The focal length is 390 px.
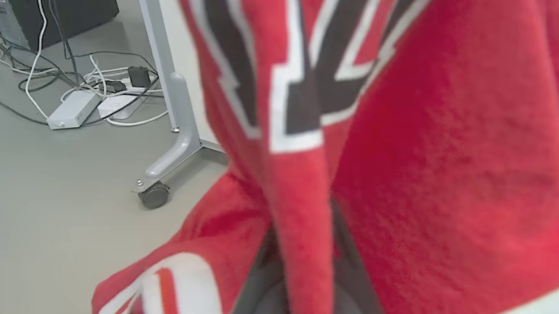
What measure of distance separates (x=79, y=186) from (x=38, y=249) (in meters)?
0.194

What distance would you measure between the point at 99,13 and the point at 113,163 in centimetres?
125.8

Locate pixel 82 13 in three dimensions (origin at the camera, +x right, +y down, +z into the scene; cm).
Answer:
(-88.6, -64.2, 185.5)

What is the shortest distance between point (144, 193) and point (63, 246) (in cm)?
18.5

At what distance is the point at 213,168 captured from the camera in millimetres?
979

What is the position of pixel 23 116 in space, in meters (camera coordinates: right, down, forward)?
(-0.784, -0.121, 1.251)

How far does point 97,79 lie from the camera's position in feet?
4.501

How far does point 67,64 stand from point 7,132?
458 millimetres

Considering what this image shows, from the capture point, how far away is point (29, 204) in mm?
914

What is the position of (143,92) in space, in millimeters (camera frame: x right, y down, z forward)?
(-430, -202, 1286)

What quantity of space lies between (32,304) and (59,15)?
56.48 inches

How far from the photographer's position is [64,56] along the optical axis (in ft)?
5.277

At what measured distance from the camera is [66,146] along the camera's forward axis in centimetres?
110.3

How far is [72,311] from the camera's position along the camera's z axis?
0.674 metres

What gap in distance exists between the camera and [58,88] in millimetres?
1389

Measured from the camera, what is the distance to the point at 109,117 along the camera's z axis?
121.5 centimetres

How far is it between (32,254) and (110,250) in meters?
0.157

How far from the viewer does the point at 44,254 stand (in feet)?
2.581
